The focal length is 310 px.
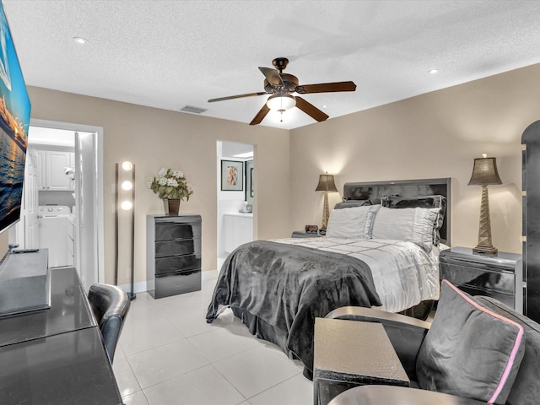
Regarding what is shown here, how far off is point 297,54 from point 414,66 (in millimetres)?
1185

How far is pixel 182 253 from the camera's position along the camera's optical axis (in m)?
4.14

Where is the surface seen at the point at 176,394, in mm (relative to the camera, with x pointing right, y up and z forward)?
(-597, -1228, 2002)

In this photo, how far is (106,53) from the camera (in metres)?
2.70

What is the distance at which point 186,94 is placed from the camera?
148 inches

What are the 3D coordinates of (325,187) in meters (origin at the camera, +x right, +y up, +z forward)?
(0.83, 0.22, 4.72)

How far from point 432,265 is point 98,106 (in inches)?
166

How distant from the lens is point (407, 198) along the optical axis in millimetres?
3703

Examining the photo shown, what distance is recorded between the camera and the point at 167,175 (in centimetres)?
421

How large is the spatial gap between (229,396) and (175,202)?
2.72 metres

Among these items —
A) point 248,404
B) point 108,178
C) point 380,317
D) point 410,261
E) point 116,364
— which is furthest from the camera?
point 108,178

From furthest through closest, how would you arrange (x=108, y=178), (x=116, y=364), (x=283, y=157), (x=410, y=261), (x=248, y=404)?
1. (x=283, y=157)
2. (x=108, y=178)
3. (x=410, y=261)
4. (x=116, y=364)
5. (x=248, y=404)

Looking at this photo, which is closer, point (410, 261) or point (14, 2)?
point (14, 2)

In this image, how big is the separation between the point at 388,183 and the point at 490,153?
1.16m

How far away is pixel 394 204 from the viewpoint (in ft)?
12.4

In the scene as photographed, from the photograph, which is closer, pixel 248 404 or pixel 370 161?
pixel 248 404

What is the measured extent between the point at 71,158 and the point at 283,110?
5.15 metres

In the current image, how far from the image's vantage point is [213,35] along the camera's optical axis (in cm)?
242

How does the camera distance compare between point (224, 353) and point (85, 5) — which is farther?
point (224, 353)

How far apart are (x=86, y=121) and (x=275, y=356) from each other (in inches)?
135

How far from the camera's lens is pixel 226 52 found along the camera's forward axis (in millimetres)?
2699

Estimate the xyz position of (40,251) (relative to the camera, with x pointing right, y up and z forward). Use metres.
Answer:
(-1.30, -0.27, 1.77)

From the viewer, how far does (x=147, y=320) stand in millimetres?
3221
